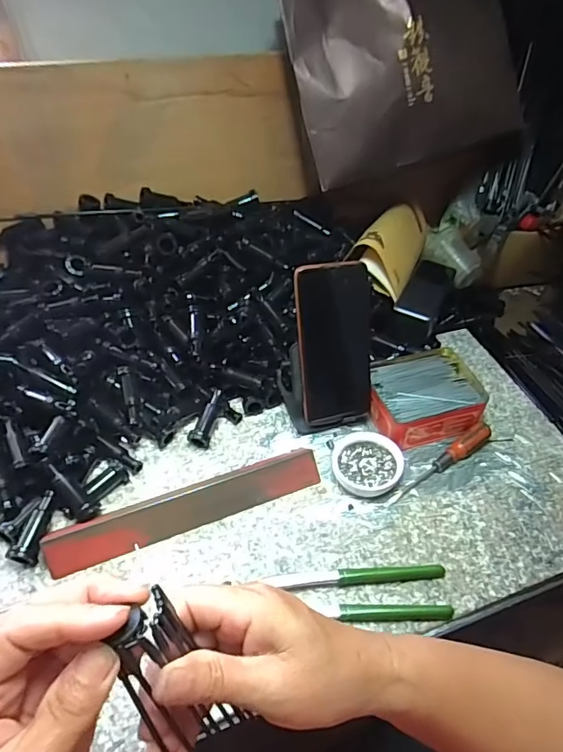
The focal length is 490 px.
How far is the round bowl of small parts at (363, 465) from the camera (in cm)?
52.3
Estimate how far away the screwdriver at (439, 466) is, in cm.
53.3
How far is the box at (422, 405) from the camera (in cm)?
57.8
